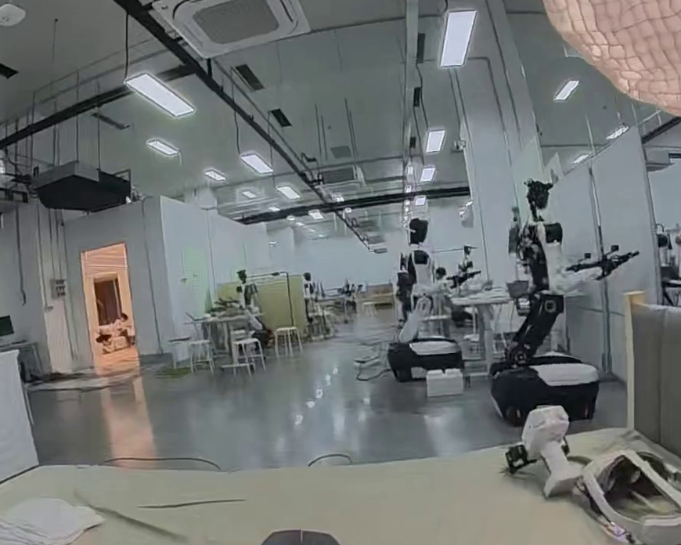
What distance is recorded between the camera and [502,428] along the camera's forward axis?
101.56 inches

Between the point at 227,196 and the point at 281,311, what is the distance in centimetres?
252.1

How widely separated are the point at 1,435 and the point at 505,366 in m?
3.369

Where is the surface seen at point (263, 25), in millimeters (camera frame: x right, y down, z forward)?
(-613, -2145, 3457)

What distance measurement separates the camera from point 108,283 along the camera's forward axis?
729.4 centimetres

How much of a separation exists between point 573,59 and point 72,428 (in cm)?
936.7

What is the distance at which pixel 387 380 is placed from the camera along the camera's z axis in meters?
4.379

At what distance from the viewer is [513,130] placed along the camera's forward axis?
6121 mm

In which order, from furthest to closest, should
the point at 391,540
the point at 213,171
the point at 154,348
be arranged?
1. the point at 213,171
2. the point at 154,348
3. the point at 391,540

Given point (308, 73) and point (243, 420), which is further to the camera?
point (308, 73)

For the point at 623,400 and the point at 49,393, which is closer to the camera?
the point at 623,400

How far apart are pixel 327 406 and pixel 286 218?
4.903 metres

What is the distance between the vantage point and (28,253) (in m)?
6.773

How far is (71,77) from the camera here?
6151 mm

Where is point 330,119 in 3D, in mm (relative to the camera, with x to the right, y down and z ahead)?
(-164, -3127, 8798)

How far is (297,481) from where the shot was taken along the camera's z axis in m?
1.054

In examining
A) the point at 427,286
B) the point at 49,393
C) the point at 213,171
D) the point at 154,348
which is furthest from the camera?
the point at 213,171

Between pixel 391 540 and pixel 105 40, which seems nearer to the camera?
pixel 391 540

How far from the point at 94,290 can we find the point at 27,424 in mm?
5457

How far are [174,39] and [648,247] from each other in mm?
4621

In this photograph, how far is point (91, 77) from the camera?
6.185m

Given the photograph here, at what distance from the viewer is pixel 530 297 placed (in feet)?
9.110

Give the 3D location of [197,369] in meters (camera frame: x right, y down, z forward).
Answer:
(-2.153, 1.439, 6.340)
